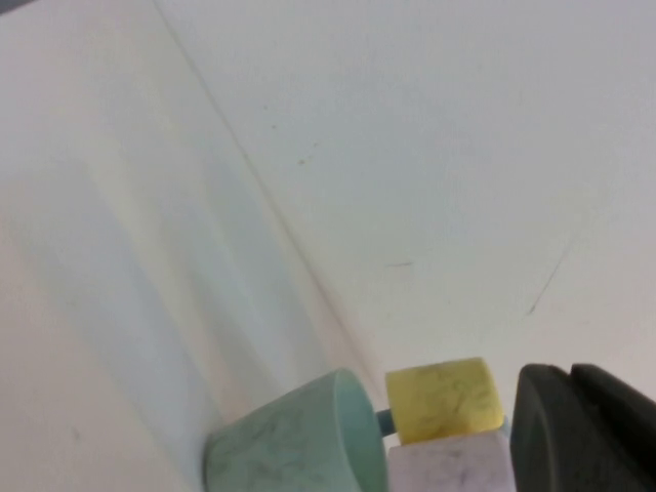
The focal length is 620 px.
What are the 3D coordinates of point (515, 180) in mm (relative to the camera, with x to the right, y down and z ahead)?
(171, -71, 561)

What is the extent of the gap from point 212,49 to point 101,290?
278 millimetres

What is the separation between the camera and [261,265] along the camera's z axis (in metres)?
0.521

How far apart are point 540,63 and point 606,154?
104mm

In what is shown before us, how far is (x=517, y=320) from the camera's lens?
0.652 metres

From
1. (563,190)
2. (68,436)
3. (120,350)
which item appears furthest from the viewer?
(563,190)

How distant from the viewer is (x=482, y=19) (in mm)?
486

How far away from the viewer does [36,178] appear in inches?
11.45

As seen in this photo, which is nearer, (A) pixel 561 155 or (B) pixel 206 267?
(B) pixel 206 267

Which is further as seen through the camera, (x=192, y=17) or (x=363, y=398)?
(x=192, y=17)

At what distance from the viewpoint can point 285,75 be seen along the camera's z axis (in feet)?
1.709

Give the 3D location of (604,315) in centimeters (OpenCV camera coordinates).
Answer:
(28.7, 5.7, 64.4)

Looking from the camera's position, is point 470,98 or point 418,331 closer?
point 470,98

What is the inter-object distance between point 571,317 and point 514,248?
0.361ft

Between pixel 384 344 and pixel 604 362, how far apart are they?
23.8 centimetres

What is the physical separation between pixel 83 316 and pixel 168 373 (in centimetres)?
6.7

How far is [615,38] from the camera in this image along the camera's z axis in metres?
0.487

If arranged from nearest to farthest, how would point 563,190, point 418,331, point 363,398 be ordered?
point 363,398 → point 563,190 → point 418,331

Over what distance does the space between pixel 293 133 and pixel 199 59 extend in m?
0.099

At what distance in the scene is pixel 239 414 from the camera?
397mm

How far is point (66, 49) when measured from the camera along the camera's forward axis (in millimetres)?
354

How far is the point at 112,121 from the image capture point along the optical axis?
37.4 cm

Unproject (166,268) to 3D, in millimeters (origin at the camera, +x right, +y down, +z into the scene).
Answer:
(-95, 5, 373)
